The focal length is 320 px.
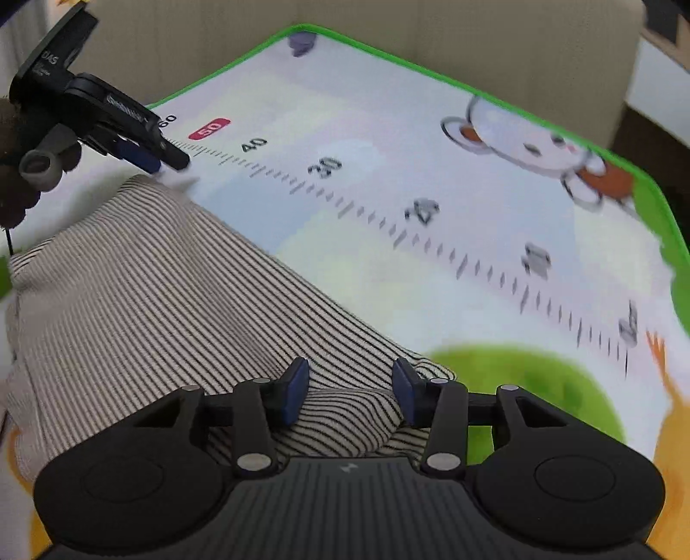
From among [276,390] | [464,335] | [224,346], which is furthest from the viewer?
[464,335]

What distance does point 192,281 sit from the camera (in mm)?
168

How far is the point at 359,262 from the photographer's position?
0.212 metres

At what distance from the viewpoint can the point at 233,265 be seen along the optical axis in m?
0.178

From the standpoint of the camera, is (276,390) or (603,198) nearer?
(276,390)

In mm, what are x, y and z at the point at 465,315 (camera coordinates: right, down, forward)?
(69, 10, 181)

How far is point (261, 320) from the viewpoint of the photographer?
6.25 inches

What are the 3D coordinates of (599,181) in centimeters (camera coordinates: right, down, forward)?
(27.8, -12.8, 25.8)

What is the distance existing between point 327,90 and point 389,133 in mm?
125

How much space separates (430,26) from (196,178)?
0.355 m

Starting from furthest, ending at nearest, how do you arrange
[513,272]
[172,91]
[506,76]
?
[172,91]
[506,76]
[513,272]

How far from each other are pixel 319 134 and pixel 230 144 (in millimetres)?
99

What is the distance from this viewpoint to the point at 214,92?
374 mm

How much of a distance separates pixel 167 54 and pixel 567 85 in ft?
2.165

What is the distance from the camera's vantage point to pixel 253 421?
0.075 metres

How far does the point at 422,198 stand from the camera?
25.1 cm

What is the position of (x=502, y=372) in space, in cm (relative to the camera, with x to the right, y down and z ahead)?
(8.5, 4.1, 15.8)

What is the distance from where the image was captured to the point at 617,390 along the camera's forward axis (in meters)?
0.142

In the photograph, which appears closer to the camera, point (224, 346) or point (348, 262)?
point (224, 346)

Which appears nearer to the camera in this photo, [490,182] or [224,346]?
[224,346]

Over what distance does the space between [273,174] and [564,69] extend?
1.335ft

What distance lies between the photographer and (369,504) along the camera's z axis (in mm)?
48

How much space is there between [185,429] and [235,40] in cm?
55.9
